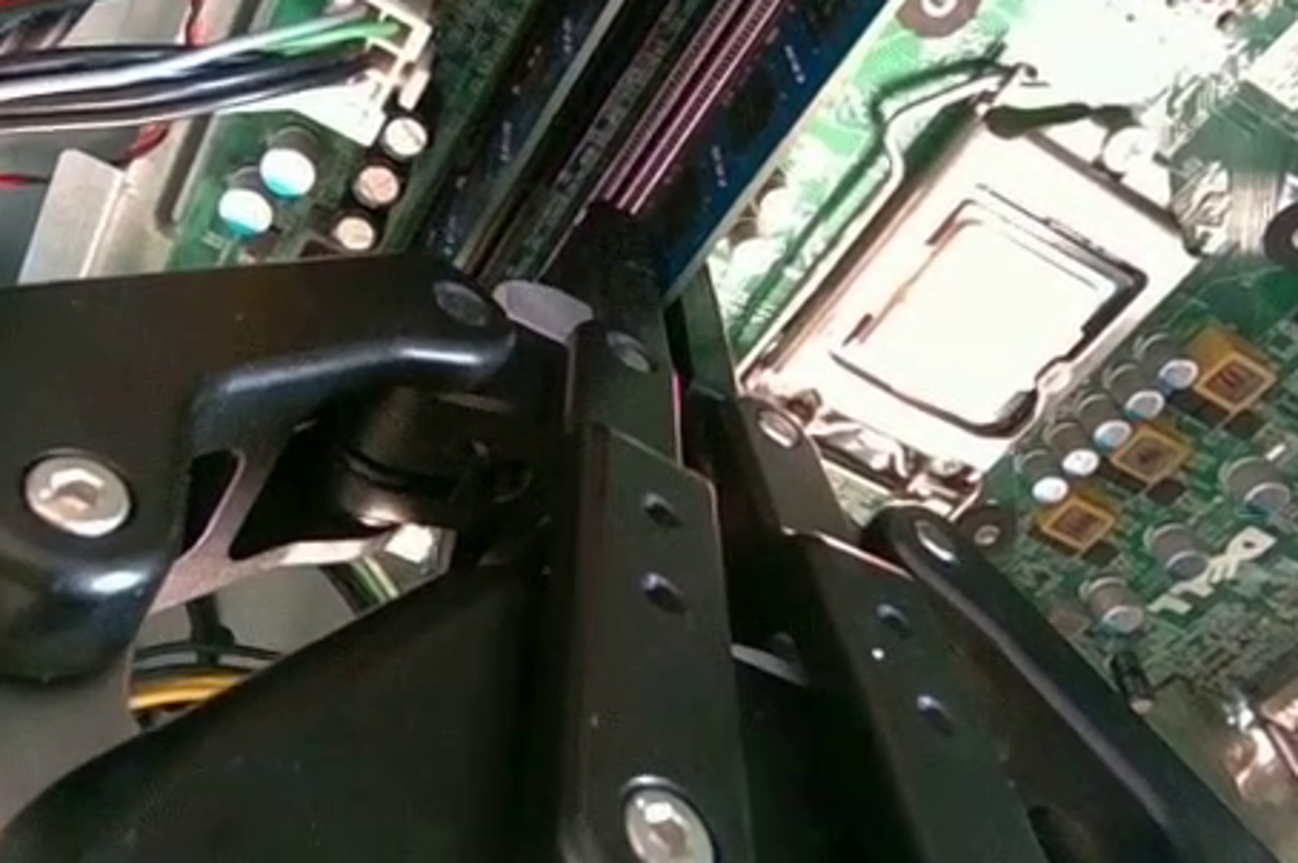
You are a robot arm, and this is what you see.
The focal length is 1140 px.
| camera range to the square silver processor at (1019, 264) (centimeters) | 17.5 |
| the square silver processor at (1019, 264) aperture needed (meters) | 0.055 |
